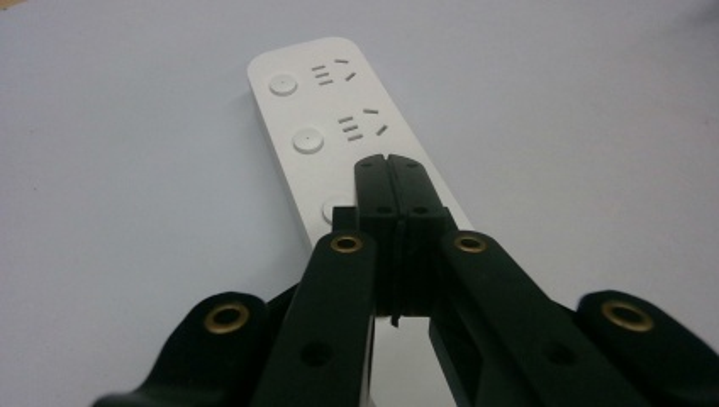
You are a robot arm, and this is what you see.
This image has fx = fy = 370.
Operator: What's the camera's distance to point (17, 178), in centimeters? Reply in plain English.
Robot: Seen from the camera, point (17, 178) lies at a depth of 20.8 cm.
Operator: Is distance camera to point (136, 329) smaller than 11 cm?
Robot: no
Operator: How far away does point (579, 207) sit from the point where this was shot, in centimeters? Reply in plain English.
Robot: Seen from the camera, point (579, 207) lies at a depth of 20.0 cm.
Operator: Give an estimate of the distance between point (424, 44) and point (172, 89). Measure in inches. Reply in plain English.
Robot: The Euclidean distance from point (424, 44) to point (172, 89) measures 7.0 in.
